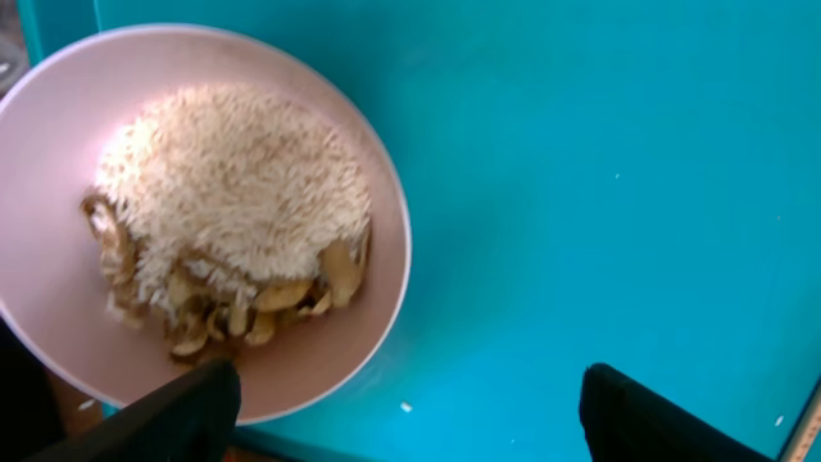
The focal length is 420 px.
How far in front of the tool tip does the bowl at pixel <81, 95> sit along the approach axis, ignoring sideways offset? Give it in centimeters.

4.9 centimeters

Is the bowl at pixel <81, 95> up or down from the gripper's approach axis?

Up

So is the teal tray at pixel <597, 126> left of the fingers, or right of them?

Right

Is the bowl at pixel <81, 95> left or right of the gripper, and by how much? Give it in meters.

0.092 meters to the left

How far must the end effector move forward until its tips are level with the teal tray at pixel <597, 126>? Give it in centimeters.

10.3 centimeters

